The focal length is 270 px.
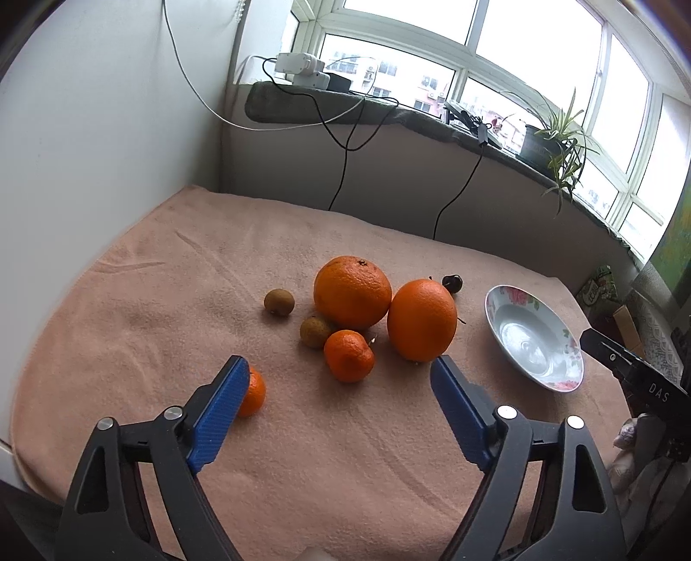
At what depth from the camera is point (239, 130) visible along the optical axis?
45.6cm

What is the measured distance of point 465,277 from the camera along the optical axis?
1.225 ft

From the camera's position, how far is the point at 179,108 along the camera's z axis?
0.28 metres

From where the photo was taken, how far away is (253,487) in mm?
128

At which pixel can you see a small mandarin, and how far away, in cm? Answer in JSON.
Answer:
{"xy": [349, 356], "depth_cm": 18.8}

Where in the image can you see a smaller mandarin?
(253, 393)

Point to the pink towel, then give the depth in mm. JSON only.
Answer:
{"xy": [173, 281], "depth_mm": 240}

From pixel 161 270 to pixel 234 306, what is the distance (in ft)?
0.34

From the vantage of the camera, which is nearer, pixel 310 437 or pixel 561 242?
pixel 310 437

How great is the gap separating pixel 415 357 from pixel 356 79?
51.34 inches

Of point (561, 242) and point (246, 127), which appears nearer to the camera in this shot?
point (246, 127)

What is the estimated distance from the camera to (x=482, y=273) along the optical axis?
39.6 centimetres

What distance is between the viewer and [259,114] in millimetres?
429

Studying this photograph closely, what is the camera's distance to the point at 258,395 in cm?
16.1

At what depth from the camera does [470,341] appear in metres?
0.27

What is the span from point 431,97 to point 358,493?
1447 mm

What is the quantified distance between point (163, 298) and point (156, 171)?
0.22 meters

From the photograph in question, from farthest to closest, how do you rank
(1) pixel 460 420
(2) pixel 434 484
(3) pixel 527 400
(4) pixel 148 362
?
(3) pixel 527 400, (4) pixel 148 362, (2) pixel 434 484, (1) pixel 460 420

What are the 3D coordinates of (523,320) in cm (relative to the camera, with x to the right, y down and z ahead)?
(26.4, 4.8, 31.5)

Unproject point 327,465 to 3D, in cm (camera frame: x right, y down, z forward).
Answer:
(-0.9, 12.2, 15.1)
